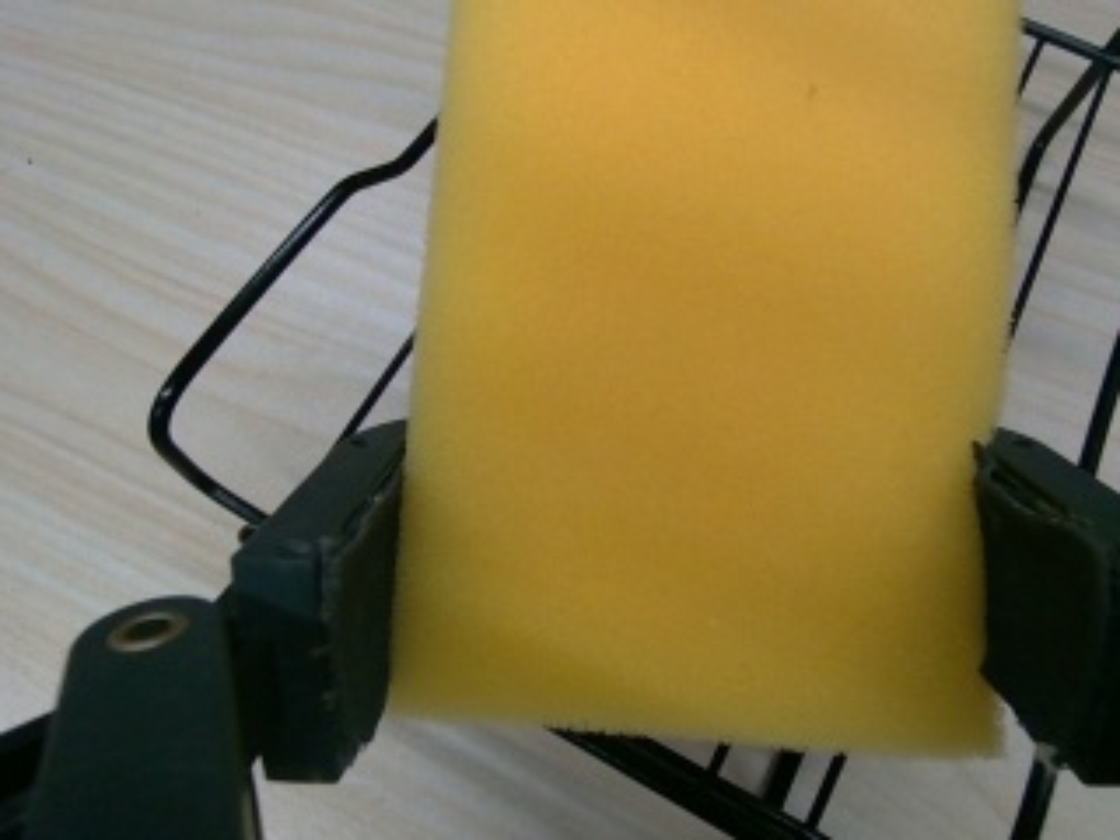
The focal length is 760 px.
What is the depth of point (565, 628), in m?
0.09
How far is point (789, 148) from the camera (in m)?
0.09
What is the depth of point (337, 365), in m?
0.19
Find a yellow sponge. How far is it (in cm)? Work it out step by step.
Position in the image: (712, 334)
Edge pixels: (418, 357), (999, 378)
Size in pixels = √((999 − 418)² + (378 − 357)²) = 581 px
Real size ≈ 6.7 cm
Depth = focal length × real size ÷ size in pixels = 760 × 6.7 ÷ 581 = 8.8 cm
